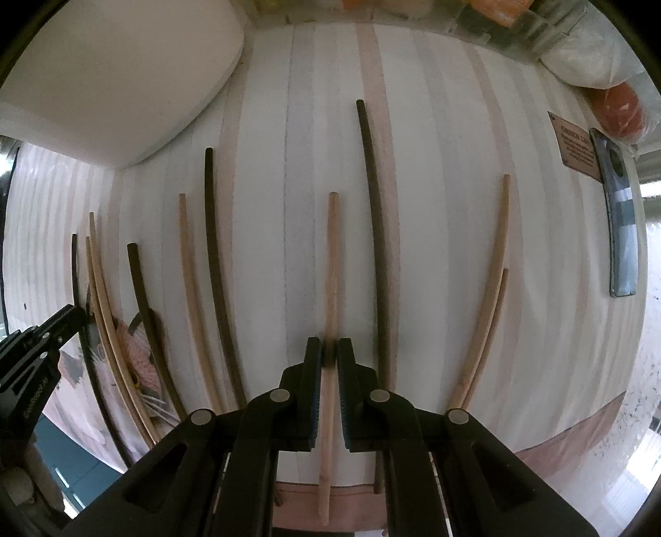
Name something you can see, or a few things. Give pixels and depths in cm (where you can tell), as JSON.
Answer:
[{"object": "long dark chopstick", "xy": [377, 230], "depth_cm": 10.3}, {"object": "phone", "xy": [620, 223]}, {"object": "small card", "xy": [576, 147]}, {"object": "light wooden chopstick", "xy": [332, 256], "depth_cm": 10.4}]

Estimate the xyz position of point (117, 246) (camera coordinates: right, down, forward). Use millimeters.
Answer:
(-122, -20, 109)

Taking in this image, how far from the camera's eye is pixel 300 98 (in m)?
0.098

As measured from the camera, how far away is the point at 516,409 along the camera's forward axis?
0.107 meters

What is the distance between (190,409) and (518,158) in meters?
0.224

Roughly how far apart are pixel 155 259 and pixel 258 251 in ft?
0.192

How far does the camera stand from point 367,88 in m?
0.096

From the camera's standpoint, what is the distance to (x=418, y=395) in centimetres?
10.8

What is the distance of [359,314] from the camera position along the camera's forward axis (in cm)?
10.6

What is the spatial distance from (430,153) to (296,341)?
10.3 cm

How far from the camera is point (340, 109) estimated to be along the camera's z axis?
0.320ft

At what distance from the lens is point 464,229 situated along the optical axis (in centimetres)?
10.0

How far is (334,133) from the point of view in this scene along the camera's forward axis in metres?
0.099

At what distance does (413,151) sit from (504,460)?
0.120 metres

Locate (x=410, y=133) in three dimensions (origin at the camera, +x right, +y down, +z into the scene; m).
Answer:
(0.037, -0.067, 0.097)
